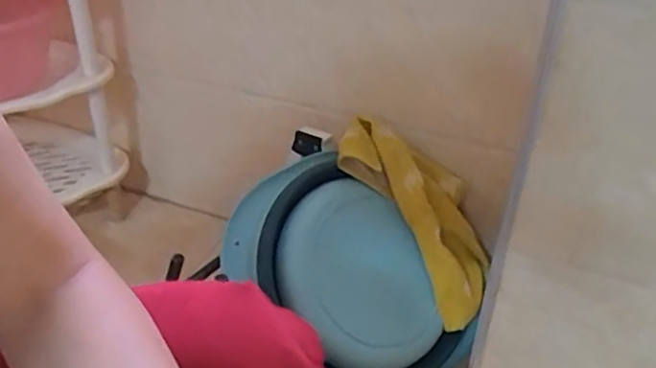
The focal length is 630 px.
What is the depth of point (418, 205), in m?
0.916
